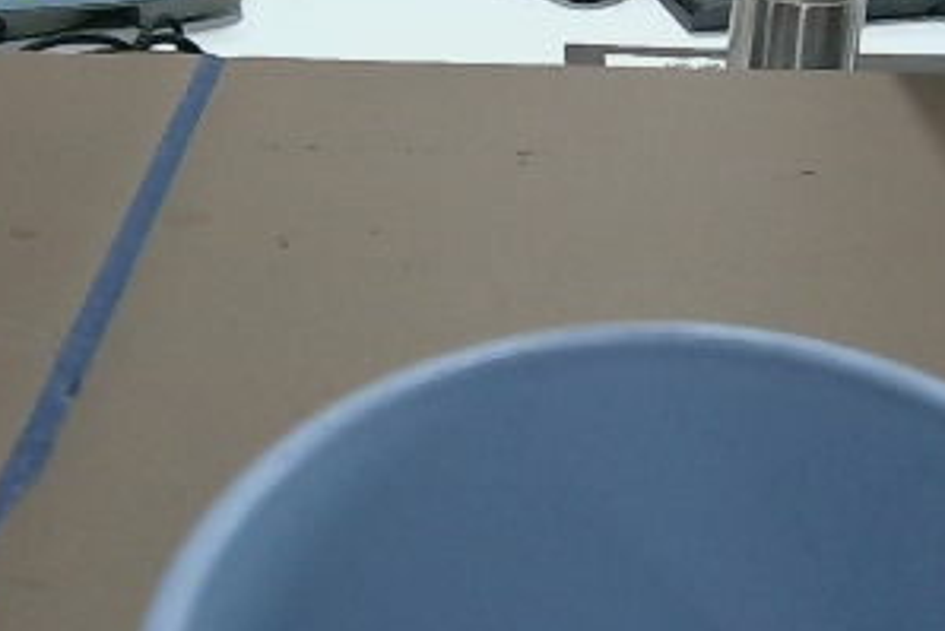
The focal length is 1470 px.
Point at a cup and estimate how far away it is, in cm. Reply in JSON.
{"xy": [794, 17], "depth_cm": 62.0}
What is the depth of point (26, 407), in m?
0.384
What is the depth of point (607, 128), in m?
0.546
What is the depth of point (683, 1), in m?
0.918
